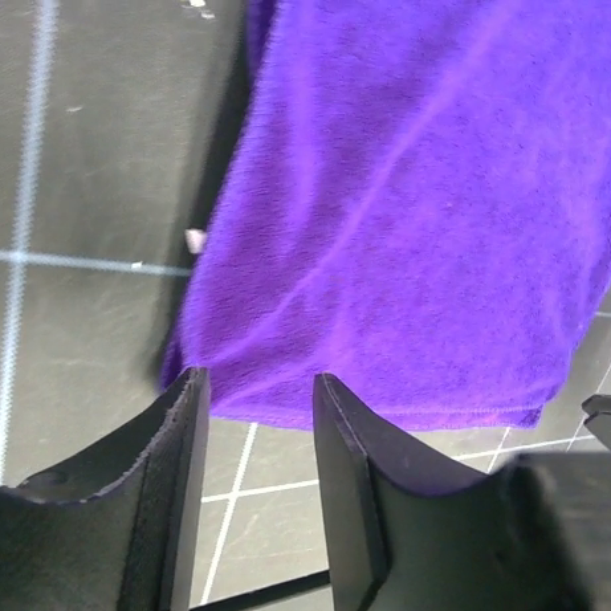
Check the distance from my fingertips to the purple towel located at <451, 168>. Give it in meters. Round it.
0.14

